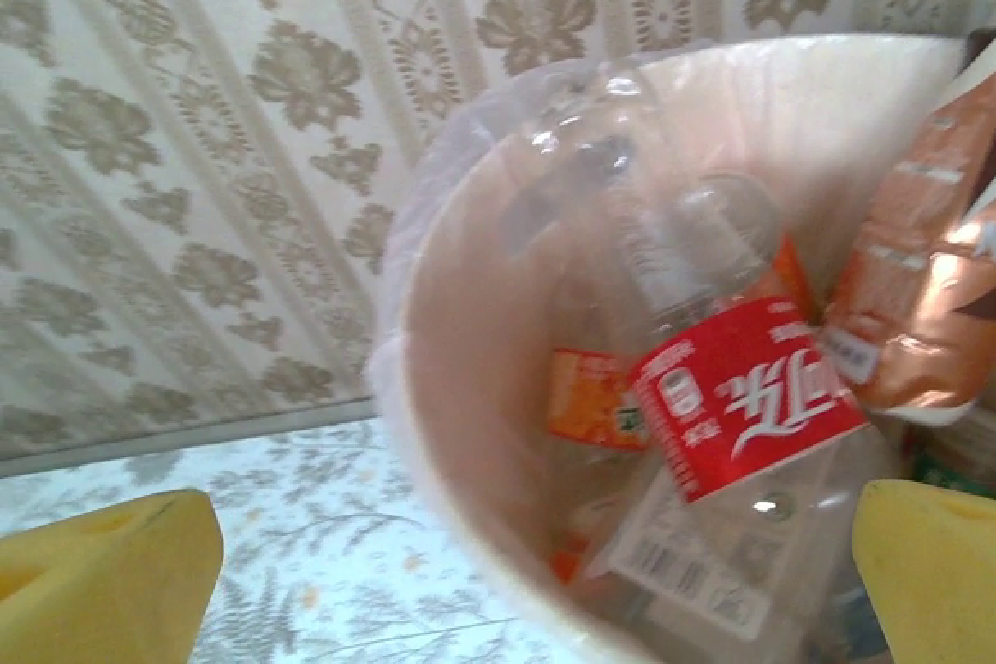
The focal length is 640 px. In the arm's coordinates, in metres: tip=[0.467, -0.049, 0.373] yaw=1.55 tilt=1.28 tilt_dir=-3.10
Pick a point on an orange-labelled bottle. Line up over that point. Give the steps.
Orange-labelled bottle: at (593, 394)
Where the gripper would land: (597, 645)
Error right in the image ~ -0.005 m
Error up in the image ~ 0.136 m
Image right, in the arm's axes = (cos(yaw), sin(yaw)) = (cos(1.55), sin(1.55)) = (0.021, 1.000)
Image up, in the arm's axes = (-sin(yaw), cos(yaw)) = (-1.000, 0.021)
Move = error right * image right + error up * image up = -0.005 * (0.021, 1.000) + 0.136 * (-1.000, 0.021) = (-0.136, -0.002) m
New position = tip + move = (0.467, -0.049) + (-0.136, -0.002) = (0.331, -0.051) m
Distance to move = sqrt((-0.136)**2 + (-0.002)**2) = 0.136 m
Already lined up (within 0.02 m)? 0.136 >= 0.02, so no
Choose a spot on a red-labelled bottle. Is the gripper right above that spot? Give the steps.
Red-labelled bottle: at (736, 394)
Where the gripper would land: (597, 645)
Error right in the image ~ 0.045 m
Error up in the image ~ 0.069 m
Image right, in the arm's axes = (cos(yaw), sin(yaw)) = (cos(1.55), sin(1.55)) = (0.021, 1.000)
Image up, in the arm's axes = (-sin(yaw), cos(yaw)) = (-1.000, 0.021)
Move = error right * image right + error up * image up = 0.045 * (0.021, 1.000) + 0.069 * (-1.000, 0.021) = (-0.068, 0.046) m
New position = tip + move = (0.467, -0.049) + (-0.068, 0.046) = (0.399, -0.003) m
Distance to move = sqrt((-0.068)**2 + 0.046**2) = 0.082 m
Lined up (within 0.02 m)? 0.082 >= 0.02, so no
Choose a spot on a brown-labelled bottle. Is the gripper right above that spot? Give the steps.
Brown-labelled bottle: at (934, 256)
Where the gripper would land: (597, 645)
Error right in the image ~ 0.123 m
Error up in the image ~ 0.117 m
Image right, in the arm's axes = (cos(yaw), sin(yaw)) = (cos(1.55), sin(1.55)) = (0.021, 1.000)
Image up, in the arm's axes = (-sin(yaw), cos(yaw)) = (-1.000, 0.021)
Move = error right * image right + error up * image up = 0.123 * (0.021, 1.000) + 0.117 * (-1.000, 0.021) = (-0.114, 0.125) m
New position = tip + move = (0.467, -0.049) + (-0.114, 0.125) = (0.353, 0.076) m
Distance to move = sqrt((-0.114)**2 + 0.125**2) = 0.169 m
Lined up (within 0.02 m)? 0.169 >= 0.02, so no
